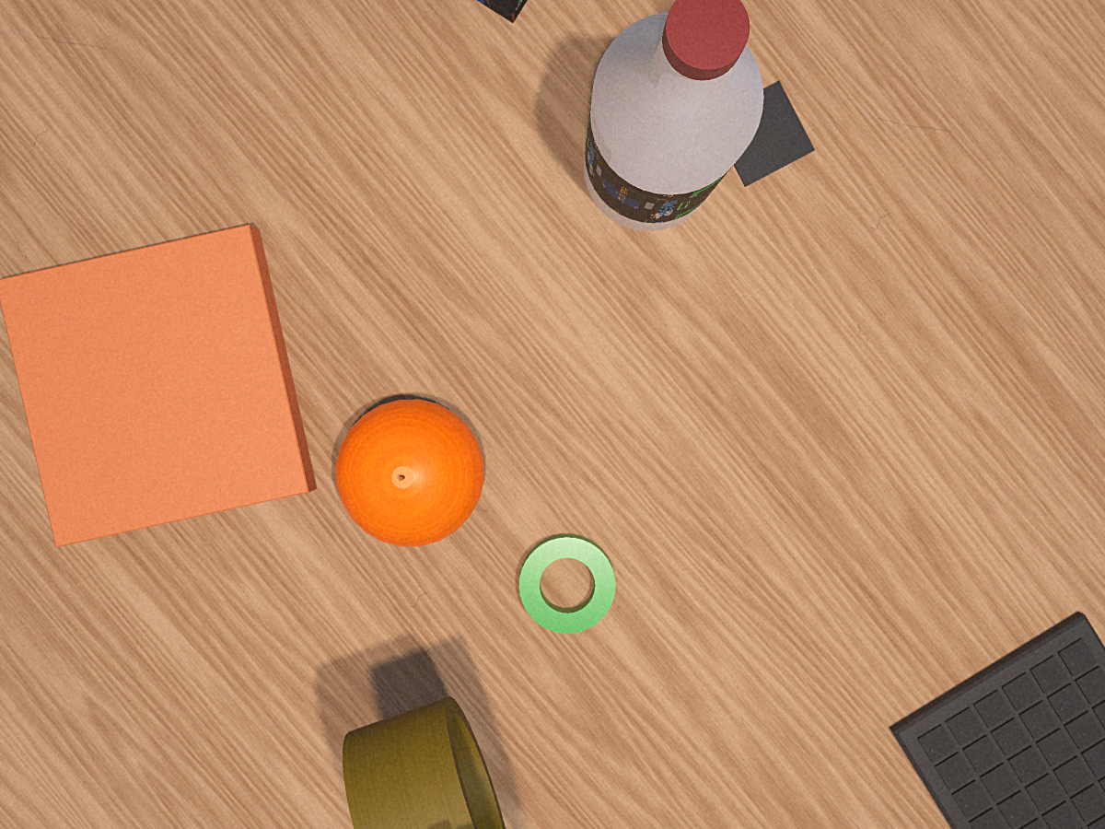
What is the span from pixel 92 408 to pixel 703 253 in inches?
14.20

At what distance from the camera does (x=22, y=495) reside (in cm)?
77.9

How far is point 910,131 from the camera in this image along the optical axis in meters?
0.773

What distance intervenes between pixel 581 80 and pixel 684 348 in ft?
0.549

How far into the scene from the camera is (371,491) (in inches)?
27.76

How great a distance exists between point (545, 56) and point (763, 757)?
431 mm

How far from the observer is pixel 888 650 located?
78.0cm

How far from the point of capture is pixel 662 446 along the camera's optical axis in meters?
0.777

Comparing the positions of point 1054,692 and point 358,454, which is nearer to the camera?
point 358,454

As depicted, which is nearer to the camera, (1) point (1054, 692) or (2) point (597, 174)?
(2) point (597, 174)

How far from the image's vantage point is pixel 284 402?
74.9 centimetres

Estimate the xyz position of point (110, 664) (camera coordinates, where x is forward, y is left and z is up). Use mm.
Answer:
(781, 261, -147)

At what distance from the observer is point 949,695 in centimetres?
77.0

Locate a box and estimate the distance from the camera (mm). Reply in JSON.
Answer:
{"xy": [157, 385], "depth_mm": 749}

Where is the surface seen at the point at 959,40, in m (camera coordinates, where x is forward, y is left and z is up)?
(0.771, -0.237, 0.217)

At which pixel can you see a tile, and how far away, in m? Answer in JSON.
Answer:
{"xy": [773, 138], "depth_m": 0.770}

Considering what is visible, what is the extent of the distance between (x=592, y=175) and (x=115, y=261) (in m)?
0.274

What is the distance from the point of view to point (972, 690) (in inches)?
30.16
